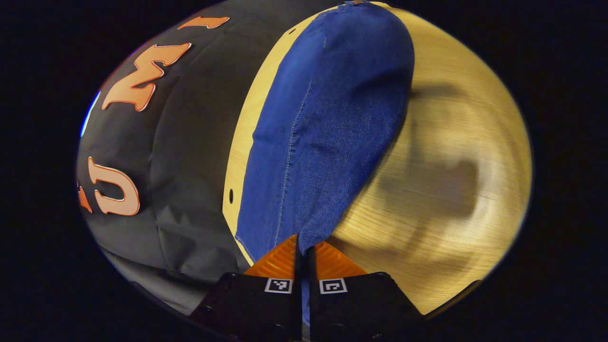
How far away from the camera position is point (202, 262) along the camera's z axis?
0.51 m

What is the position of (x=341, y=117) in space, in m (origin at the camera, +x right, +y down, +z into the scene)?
(0.043, -0.071, 0.154)

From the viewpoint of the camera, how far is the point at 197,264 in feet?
1.61

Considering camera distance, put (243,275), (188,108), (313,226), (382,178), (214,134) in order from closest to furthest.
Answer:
1. (243,275)
2. (382,178)
3. (313,226)
4. (188,108)
5. (214,134)

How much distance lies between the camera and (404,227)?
0.329 feet

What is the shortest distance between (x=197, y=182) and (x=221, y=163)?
0.15 meters

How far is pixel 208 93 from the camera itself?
0.48 meters

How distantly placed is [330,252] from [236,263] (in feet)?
2.57

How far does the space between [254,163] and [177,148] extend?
424 mm

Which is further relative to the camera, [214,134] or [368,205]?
[214,134]

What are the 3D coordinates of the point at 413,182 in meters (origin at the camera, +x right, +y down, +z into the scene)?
(0.090, 0.008, 0.100)

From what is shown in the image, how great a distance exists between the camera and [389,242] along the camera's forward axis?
0.11 metres

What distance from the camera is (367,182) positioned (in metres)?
0.13

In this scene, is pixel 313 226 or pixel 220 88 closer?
pixel 313 226

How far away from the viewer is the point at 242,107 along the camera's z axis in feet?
2.02

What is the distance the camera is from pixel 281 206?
223 millimetres

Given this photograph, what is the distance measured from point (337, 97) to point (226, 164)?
0.64 meters

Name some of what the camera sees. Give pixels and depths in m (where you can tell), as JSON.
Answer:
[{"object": "wooden counter", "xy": [456, 142]}, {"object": "jeans", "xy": [327, 123], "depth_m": 0.169}]
